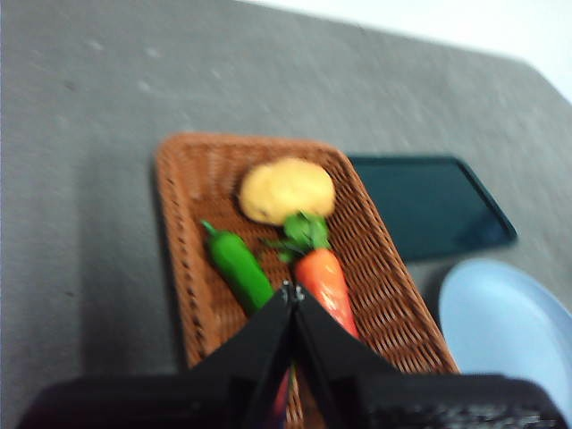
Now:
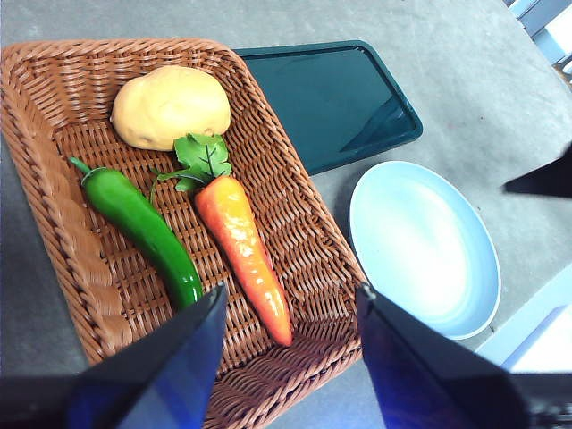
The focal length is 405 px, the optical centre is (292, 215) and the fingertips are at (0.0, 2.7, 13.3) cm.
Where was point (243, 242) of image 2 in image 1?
[335, 312]
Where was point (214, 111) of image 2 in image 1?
[321, 195]
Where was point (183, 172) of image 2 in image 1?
[288, 242]
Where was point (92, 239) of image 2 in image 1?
[206, 288]
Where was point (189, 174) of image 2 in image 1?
[292, 245]
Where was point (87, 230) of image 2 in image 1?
[204, 280]
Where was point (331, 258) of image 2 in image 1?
[420, 341]
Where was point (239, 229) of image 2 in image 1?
[332, 299]
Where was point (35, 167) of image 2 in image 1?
[180, 221]
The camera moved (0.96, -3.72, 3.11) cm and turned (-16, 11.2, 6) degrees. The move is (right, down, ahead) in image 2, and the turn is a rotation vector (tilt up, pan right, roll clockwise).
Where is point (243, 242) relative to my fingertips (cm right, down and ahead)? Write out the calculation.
In image 1: (335, 312)
Lens distortion: small
With the camera's turn undone = (335, 312) rotated by (16, -11.2, -6) degrees = (259, 196)
Disparity in y = 196 - 242 = -46 px
Pixels from centre = 196 - 215 = -19 px
Depth = (focal length * move down - pixels from centre * move ahead) / disparity = (405 * (-3.72) - (-19) * 3.11) / (-46) = (-1506.6 - (-59.09)) / (-46) = -1447.51 / (-46) = 31.5 cm
Right of the camera = (x - centre x) * depth / focal length = (243 - 292) * 31.5 / 405 = -3.8 cm
Down from the camera = (y - centre y) * depth / focal length = (242 - 215) * 31.5 / 405 = 2.1 cm
From the fingertips = (right, down, depth) - fingertips = (-3.8, 2.1, 31.5) - (0.0, 2.7, 13.3) = (-3.8, -0.6, 18.2) cm
Is that point where the fingertips would close? no
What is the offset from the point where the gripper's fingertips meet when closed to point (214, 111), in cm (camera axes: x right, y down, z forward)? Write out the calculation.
In image 1: (321, 195)
Lens distortion: small
With the camera's turn undone = (321, 195) rotated by (16, -11.2, -6) degrees = (232, 77)
Disparity in y = 77 - 111 = -34 px
Pixels from centre = 77 - 215 = -138 px
Depth = (focal length * move down - pixels from centre * move ahead) / disparity = (405 * (-3.72) - (-138) * 3.11) / (-34) = (-1506.6 - (-429.18)) / (-34) = -1077.42 / (-34) = 31.7 cm
Right of the camera = (x - centre x) * depth / focal length = (214 - 292) * 31.7 / 405 = -6.1 cm
Down from the camera = (y - centre y) * depth / focal length = (111 - 215) * 31.7 / 405 = -8.1 cm
From the fingertips = (right, down, depth) - fingertips = (-6.1, -8.1, 31.7) - (0.0, 2.7, 13.3) = (-6.1, -10.8, 18.4) cm
Is that point where the fingertips would close? no
